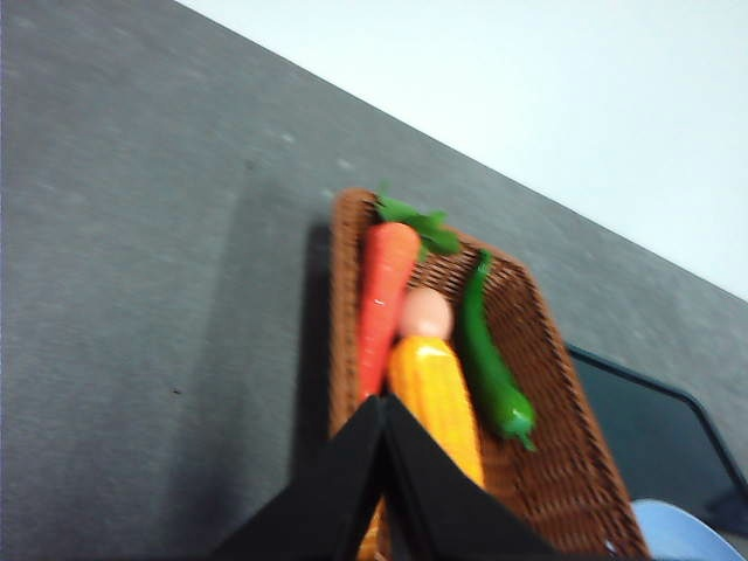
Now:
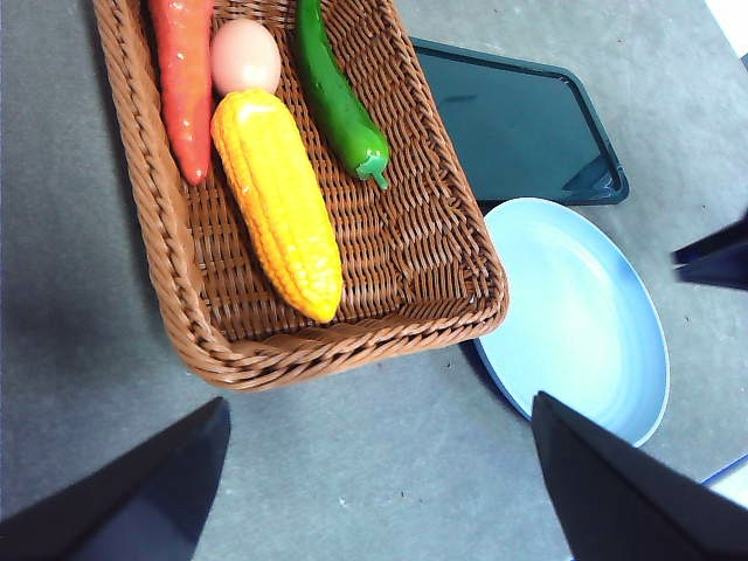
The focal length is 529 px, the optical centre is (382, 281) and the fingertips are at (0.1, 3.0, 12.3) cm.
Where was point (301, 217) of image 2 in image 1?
[459, 451]
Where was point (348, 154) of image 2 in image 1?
[495, 410]
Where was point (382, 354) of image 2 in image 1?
out of view
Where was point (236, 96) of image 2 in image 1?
[418, 339]
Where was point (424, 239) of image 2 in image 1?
[564, 514]
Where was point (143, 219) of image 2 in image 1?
[334, 413]
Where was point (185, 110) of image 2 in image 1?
[371, 342]
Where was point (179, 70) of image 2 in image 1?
[375, 311]
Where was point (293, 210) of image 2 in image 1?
[453, 443]
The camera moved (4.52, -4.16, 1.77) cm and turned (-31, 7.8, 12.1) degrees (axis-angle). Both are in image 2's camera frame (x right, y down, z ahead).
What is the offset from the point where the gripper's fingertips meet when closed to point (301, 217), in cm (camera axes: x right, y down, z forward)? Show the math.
Match in image 1: (459, 451)
Lens distortion: small
Without the rotation = (459, 451) rotated by (31, -7.8, -12.1) degrees = (387, 147)
Disparity in x = 387 - 301 = 86 px
Pixels from centre = 387 - 382 = 5 px
Depth = (focal length * move right - pixels from centre * move ahead) / disparity = (529 * 4.52 - 5 * 1.77) / 86 = (2391.08 - 8.85) / 86 = 2382.23 / 86 = 27.7 cm
Right of the camera = (x - centre x) * depth / focal length = (301 - 382) * 27.7 / 529 = -4.2 cm
Down from the camera = (y - centre y) * depth / focal length = (217 - 281) * 27.7 / 529 = -3.4 cm
From the fingertips = (right, down, depth) - fingertips = (-4.2, -3.4, 27.7) - (0.1, 3.0, 12.3) = (-4.3, -6.4, 15.4) cm
Between the fingers? no
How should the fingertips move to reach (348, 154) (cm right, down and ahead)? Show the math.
Match in image 1: (495, 410)
Lens distortion: small
Without the rotation = (495, 410) rotated by (31, -7.8, -12.1) degrees = (416, 99)
Disparity in x = 416 - 348 = 68 px
Pixels from centre = 416 - 382 = 34 px
Depth = (focal length * move right - pixels from centre * move ahead) / disparity = (529 * 4.52 - 34 * 1.77) / 68 = (2391.08 - 60.18) / 68 = 2330.9 / 68 = 34.3 cm
Right of the camera = (x - centre x) * depth / focal length = (348 - 382) * 34.3 / 529 = -2.2 cm
Down from the camera = (y - centre y) * depth / focal length = (154 - 281) * 34.3 / 529 = -8.2 cm
From the fingertips = (right, down, depth) - fingertips = (-2.2, -8.2, 34.3) - (0.1, 3.0, 12.3) = (-2.3, -11.2, 22.0) cm
Between the fingers? no
